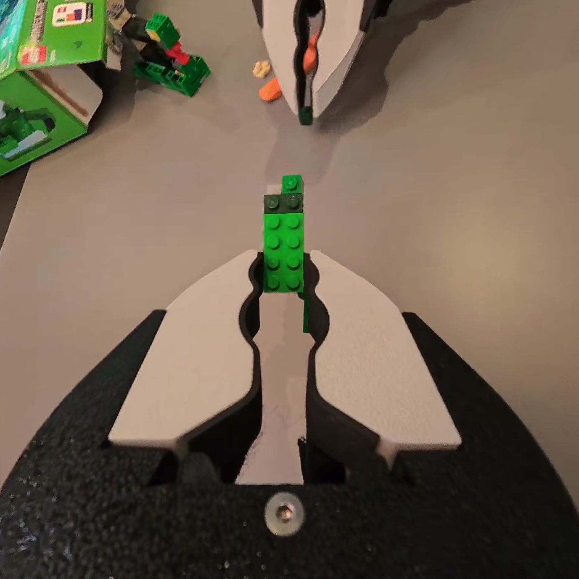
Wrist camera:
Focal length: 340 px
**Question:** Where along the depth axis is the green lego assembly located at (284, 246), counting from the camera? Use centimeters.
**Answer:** About 13.5 cm

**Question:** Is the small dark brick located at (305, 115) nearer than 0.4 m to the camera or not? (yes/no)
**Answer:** Yes

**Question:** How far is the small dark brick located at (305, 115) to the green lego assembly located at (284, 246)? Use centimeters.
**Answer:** About 14.1 cm

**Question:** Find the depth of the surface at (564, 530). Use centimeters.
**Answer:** About 5.4 cm

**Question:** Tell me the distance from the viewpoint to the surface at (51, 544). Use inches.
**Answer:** About 2.0 in

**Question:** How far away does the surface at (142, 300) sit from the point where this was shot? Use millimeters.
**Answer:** About 258 mm

